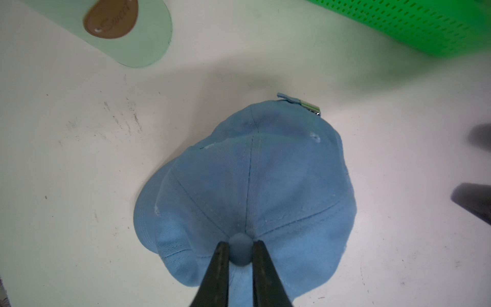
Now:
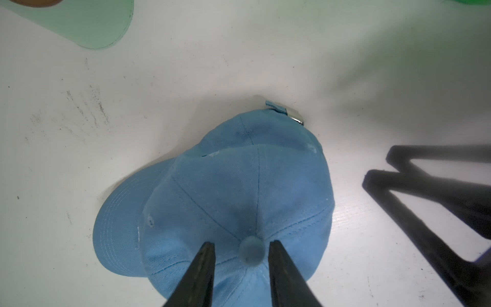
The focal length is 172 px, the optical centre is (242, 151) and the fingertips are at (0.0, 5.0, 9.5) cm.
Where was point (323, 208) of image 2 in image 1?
[329, 205]
